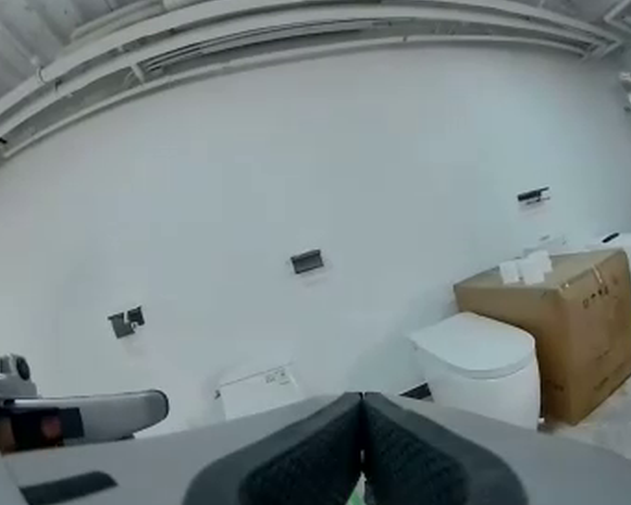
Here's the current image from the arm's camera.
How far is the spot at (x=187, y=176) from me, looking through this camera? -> 64.5 inches
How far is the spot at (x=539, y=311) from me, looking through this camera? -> 35.3 inches
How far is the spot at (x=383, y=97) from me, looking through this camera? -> 69.3 inches
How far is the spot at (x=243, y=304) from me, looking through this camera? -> 62.2 inches
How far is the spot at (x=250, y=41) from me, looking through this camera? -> 65.4 inches
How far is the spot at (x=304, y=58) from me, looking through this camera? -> 69.9 inches
